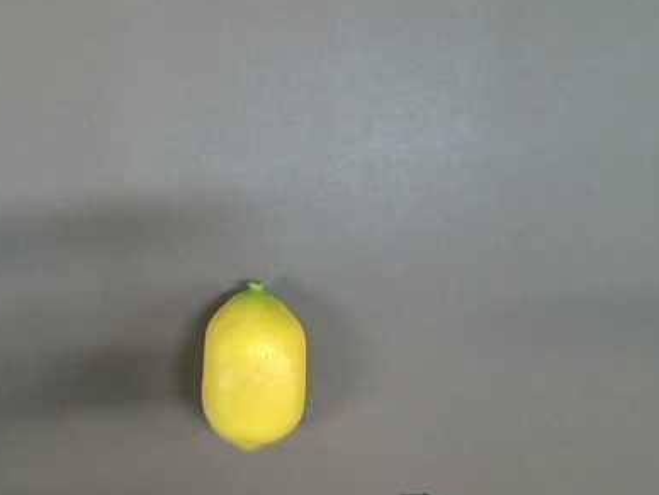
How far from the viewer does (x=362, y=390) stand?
1.351 feet

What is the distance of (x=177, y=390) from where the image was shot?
15.66 inches

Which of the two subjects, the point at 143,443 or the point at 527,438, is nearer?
the point at 143,443

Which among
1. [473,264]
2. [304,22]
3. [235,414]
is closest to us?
[235,414]

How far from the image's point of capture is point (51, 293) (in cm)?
38.1

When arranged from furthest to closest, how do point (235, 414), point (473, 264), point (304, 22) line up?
point (473, 264), point (304, 22), point (235, 414)

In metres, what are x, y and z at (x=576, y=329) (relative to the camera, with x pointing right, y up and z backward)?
(0.151, -0.051, -0.423)

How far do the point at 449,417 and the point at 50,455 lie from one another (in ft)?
0.828

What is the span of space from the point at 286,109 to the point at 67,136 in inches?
5.10

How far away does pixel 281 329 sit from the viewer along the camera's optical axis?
35.3 centimetres

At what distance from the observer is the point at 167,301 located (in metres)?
0.391

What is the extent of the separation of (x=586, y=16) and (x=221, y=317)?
0.272 metres

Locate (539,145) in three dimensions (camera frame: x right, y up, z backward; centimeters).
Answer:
(12.2, 6.0, -40.7)

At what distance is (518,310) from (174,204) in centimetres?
21.9

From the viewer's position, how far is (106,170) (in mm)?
377

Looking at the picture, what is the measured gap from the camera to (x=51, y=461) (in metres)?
0.393

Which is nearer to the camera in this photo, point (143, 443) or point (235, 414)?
point (235, 414)

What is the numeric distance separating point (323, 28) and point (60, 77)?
0.509 feet

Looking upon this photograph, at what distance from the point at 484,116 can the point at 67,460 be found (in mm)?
331

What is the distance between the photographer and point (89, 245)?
381 millimetres

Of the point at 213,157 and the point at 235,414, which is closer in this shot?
the point at 235,414

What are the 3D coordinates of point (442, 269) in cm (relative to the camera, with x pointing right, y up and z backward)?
(6.7, -1.4, -40.9)

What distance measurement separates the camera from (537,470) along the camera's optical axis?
16.98 inches
